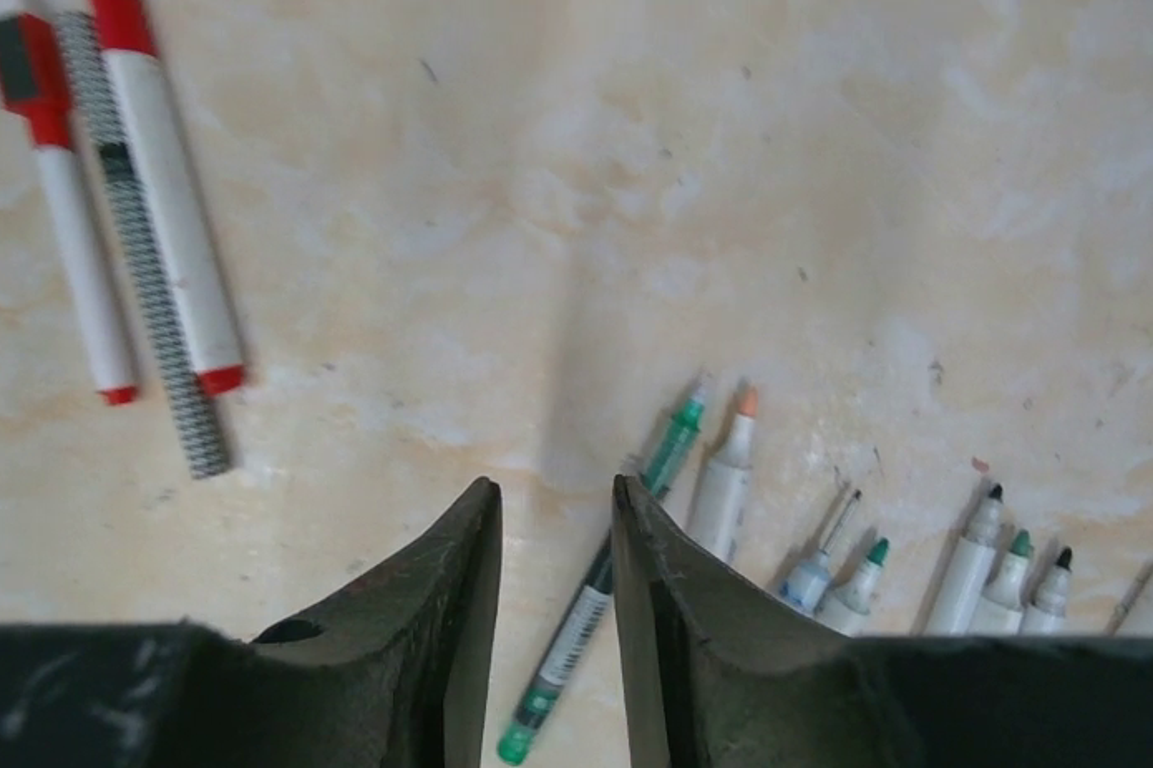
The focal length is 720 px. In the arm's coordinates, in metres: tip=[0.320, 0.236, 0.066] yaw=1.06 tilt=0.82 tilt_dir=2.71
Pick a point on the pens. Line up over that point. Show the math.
Pens: pixel (173, 209)
Where the gripper would land: (576, 458)
Offset right in the picture ~ -0.108 m
Offset up in the picture ~ 0.068 m
Picture right, in the arm's axes = (cos(yaw), sin(yaw)) = (cos(1.06), sin(1.06)) = (0.489, 0.872)
Picture up, in the arm's axes = (-sin(yaw), cos(yaw)) = (-0.872, 0.489)
Move = offset right * picture right + offset up * picture up = -0.108 * (0.489, 0.872) + 0.068 * (-0.872, 0.489) = (-0.112, -0.061) m
Target = tip + move = (0.320, 0.236) + (-0.112, -0.061) = (0.208, 0.175) m
Length of the move = sqrt((-0.112)**2 + (-0.061)**2) = 0.128 m
Lined up to begin with (within 0.02 m)? 0.128 >= 0.02, so no
